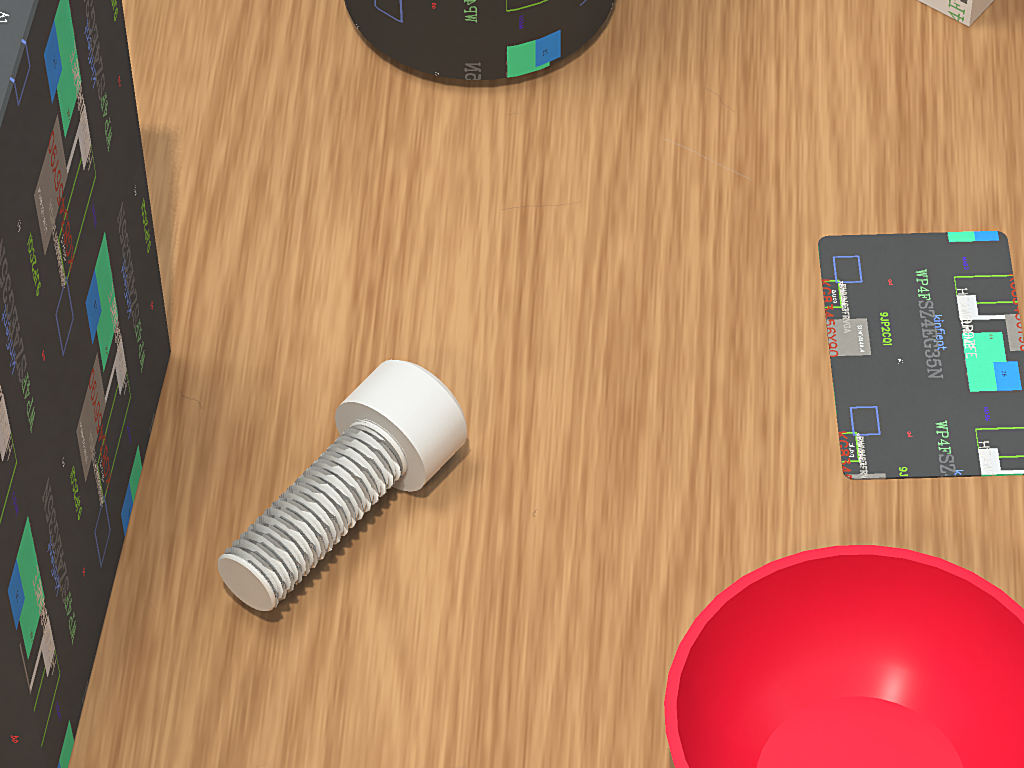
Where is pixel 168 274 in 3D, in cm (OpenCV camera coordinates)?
(-9.7, -3.1, 98.5)

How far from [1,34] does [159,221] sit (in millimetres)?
236

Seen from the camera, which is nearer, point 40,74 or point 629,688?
point 40,74

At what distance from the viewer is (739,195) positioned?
1002 millimetres

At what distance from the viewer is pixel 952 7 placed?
1.040m

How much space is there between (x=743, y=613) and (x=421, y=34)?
0.740 ft

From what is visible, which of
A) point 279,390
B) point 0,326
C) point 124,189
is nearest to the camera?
point 0,326

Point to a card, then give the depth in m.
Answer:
(925, 354), 0.964 m

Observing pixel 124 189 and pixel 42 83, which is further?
pixel 124 189

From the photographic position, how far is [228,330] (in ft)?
3.191

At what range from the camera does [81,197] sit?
834 mm

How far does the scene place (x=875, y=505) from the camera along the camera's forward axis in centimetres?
93.3

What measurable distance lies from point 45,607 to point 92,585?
0.053 m

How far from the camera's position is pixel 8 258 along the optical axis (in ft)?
2.517

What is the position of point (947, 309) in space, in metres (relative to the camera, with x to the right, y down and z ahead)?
(0.122, -0.021, 0.974)

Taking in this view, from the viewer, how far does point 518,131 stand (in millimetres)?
1018

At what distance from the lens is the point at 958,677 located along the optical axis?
0.884 meters

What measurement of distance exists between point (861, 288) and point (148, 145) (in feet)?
0.696
